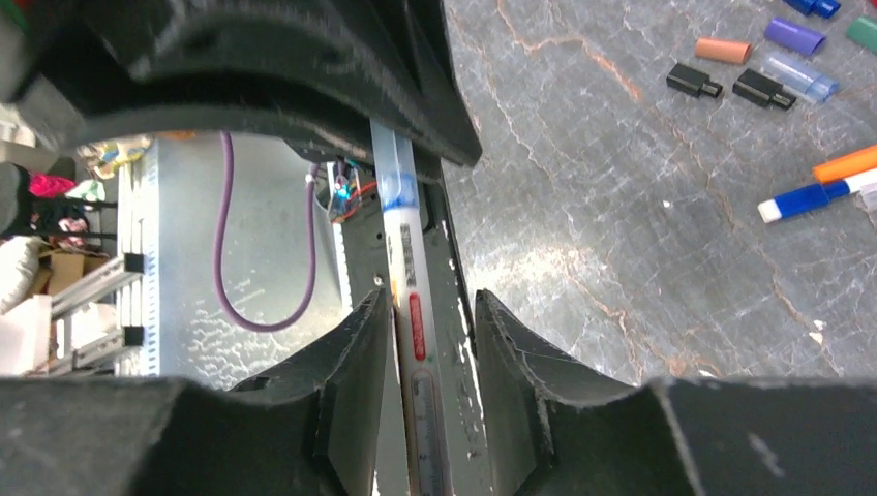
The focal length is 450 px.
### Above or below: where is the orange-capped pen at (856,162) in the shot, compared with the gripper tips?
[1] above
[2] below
1

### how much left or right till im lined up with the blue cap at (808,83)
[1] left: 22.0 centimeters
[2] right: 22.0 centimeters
2

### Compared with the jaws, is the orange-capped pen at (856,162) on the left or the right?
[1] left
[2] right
2

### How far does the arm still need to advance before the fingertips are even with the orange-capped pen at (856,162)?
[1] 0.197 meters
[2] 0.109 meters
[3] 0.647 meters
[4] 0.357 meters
2

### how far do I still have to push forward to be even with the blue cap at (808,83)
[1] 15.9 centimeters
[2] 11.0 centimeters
1

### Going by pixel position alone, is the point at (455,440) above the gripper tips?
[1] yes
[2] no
2

